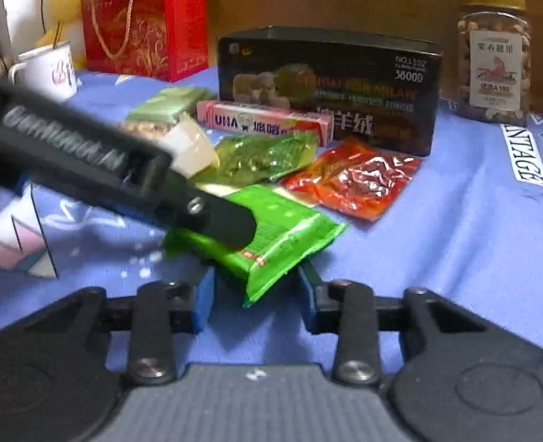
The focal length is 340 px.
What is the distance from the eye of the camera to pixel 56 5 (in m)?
0.433

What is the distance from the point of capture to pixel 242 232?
131mm

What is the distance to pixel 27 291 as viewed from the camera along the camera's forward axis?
14.8 centimetres

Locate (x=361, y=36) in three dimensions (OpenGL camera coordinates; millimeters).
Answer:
(98, 190, -320)

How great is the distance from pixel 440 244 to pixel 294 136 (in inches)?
5.25

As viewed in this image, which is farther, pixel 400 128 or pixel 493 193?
pixel 400 128

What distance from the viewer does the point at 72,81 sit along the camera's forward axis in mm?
421

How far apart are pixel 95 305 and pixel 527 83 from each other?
421mm

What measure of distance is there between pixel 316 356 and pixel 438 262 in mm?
78

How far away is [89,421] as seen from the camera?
4.1 cm

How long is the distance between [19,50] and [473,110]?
2.868ft

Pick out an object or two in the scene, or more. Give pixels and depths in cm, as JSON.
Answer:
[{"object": "nut jar", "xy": [490, 57], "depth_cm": 28.8}]

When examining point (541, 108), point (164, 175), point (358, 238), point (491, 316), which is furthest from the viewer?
point (541, 108)

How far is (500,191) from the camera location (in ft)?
0.657

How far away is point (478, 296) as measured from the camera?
0.144 meters

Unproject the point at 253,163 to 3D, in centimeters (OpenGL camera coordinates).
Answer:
(-1.2, 3.9, -23.4)

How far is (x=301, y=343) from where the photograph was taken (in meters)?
0.136

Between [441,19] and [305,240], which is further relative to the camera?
[441,19]
